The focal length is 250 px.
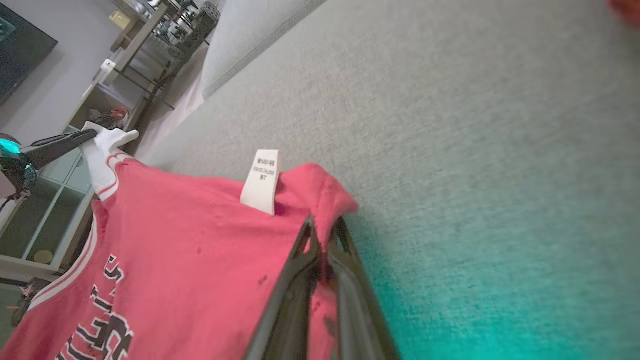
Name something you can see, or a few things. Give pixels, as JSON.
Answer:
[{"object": "red cloth", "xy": [327, 193]}]

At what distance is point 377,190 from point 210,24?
3.07m

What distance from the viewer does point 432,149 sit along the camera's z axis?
113 mm

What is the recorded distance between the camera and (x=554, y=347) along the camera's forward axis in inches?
2.70

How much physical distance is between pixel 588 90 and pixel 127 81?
2931mm

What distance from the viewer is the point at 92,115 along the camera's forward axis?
2.16m

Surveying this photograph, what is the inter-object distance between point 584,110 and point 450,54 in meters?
0.07

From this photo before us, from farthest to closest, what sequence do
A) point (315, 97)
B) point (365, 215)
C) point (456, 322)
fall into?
point (315, 97), point (365, 215), point (456, 322)

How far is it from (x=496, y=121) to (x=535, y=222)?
0.04 m

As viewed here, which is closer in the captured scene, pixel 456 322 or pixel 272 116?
pixel 456 322

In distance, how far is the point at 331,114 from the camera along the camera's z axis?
163mm

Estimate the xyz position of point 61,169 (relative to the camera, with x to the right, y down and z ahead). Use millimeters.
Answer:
(-1932, -70, 1770)

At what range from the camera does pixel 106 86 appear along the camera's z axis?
6.640 ft

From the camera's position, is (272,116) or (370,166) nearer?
(370,166)

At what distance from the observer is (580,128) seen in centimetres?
8.5

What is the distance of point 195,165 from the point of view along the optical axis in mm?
254

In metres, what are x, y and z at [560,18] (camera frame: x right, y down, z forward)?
(0.107, -0.071, 0.104)

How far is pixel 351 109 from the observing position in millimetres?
154
